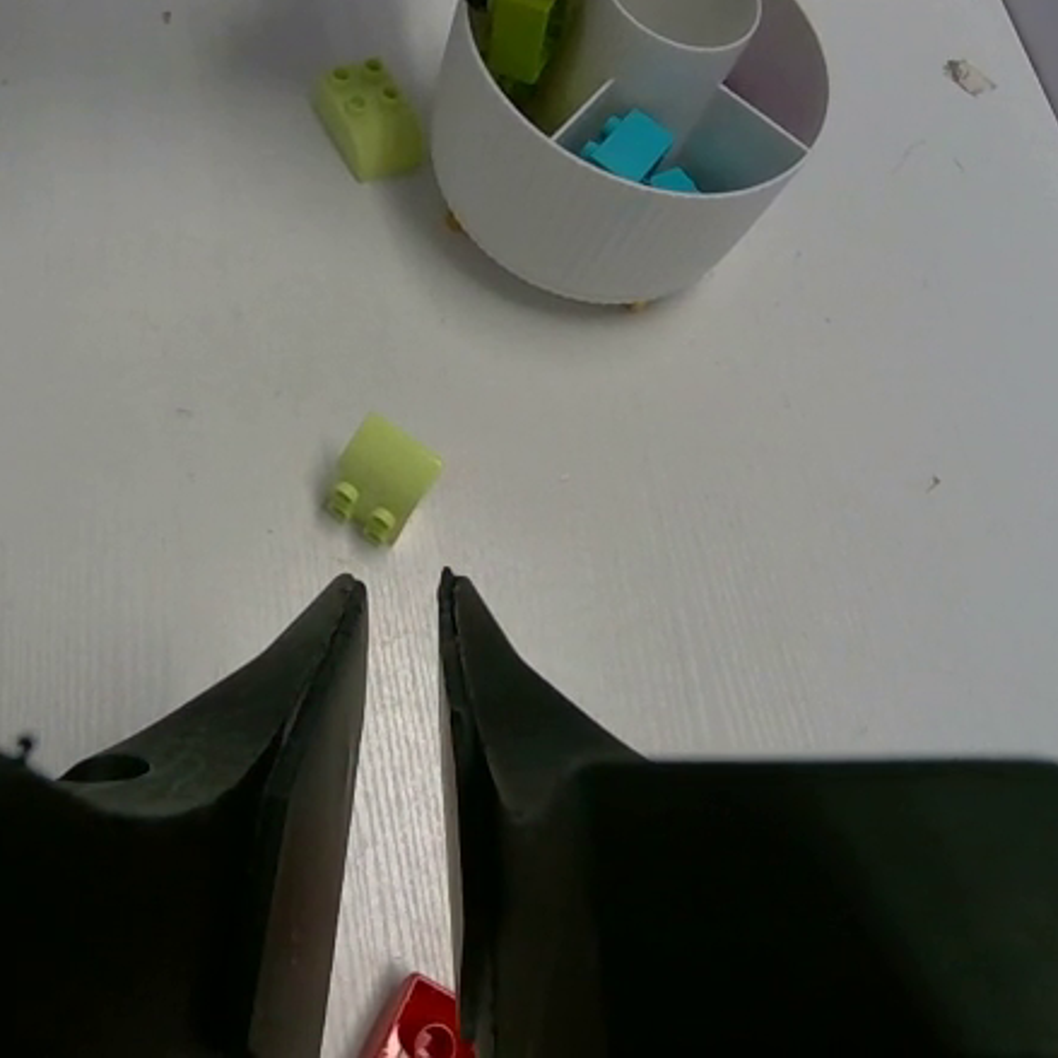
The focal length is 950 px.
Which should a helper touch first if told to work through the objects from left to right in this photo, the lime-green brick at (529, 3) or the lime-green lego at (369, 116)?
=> The lime-green lego
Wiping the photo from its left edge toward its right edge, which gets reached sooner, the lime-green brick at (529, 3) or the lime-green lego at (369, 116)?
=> The lime-green lego
